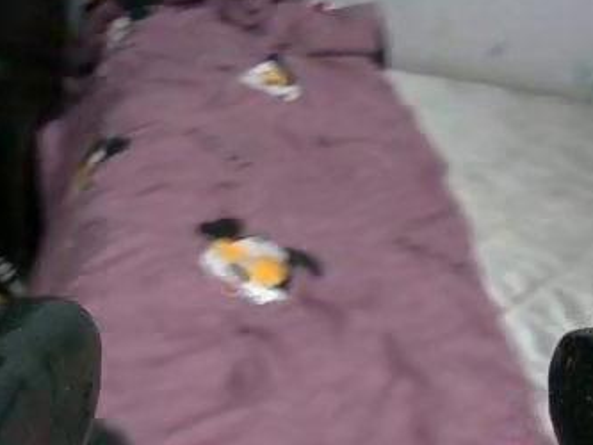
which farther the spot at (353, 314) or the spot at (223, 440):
spot at (353, 314)
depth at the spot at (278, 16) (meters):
1.244
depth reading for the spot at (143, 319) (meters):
0.606
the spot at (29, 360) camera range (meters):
0.076
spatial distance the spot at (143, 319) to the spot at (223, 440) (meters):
0.153
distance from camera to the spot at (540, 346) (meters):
0.727
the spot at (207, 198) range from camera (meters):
0.798
